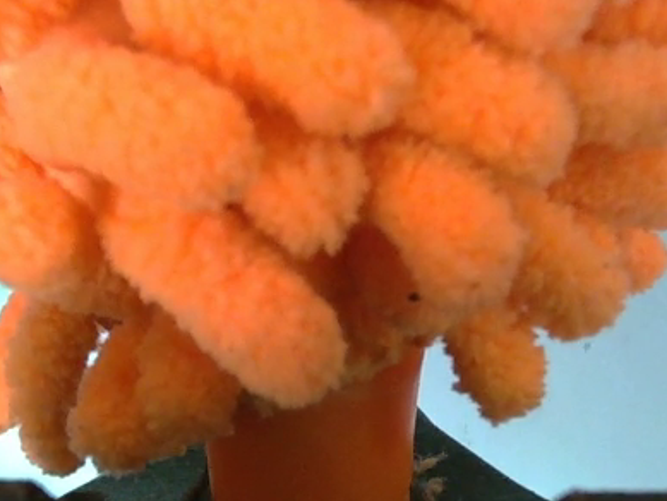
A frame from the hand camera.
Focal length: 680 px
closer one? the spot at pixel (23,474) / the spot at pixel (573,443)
The spot at pixel (23,474).
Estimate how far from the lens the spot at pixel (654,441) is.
0.506 metres.
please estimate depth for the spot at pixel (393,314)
0.061 metres.
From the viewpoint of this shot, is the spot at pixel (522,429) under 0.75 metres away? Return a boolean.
True
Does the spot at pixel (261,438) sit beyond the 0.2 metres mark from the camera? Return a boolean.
False
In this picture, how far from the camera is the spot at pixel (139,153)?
0.049 metres.
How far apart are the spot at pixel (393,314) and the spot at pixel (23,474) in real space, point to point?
0.402 metres.
